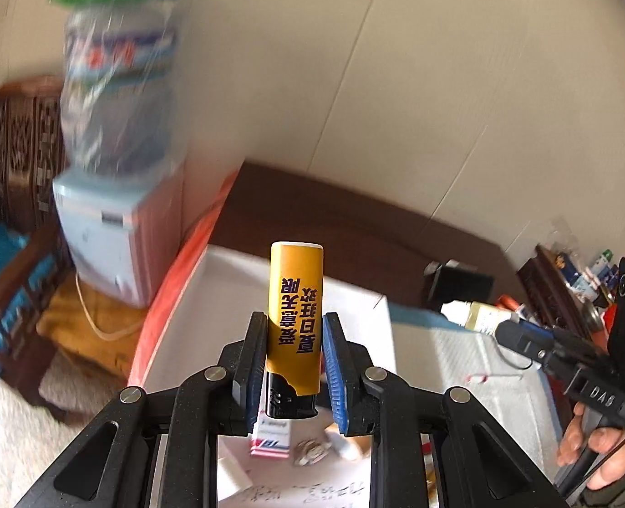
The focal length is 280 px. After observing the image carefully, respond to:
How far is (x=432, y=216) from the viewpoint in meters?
0.772

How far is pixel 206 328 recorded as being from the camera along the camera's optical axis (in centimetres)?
29.8

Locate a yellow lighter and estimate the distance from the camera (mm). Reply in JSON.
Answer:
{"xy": [297, 317], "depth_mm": 113}

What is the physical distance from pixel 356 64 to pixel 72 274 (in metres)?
0.953

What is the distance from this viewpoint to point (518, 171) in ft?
2.149

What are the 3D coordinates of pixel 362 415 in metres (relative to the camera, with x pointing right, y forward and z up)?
(0.015, 0.069, -0.045)

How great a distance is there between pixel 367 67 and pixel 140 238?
62.0 centimetres

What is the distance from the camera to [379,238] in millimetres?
564

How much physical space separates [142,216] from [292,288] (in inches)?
20.32

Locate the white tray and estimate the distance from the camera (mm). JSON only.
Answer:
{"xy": [187, 336], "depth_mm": 281}

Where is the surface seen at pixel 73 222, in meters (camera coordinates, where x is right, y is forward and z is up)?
(-0.539, 0.461, 0.073)

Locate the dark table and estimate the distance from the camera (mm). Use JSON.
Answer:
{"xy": [333, 212], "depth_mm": 570}

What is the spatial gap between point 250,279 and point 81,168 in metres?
0.421

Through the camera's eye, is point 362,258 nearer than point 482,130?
Yes

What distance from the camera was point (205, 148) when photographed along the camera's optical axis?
641 mm

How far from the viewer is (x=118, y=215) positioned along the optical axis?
0.454 metres

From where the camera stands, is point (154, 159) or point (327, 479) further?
point (154, 159)

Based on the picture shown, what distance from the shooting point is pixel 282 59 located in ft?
1.661

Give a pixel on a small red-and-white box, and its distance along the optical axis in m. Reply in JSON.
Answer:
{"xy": [270, 440], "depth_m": 0.205}

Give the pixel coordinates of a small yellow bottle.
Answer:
(476, 316)

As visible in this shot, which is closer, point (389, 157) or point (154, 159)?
point (154, 159)

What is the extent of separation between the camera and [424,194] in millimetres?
728
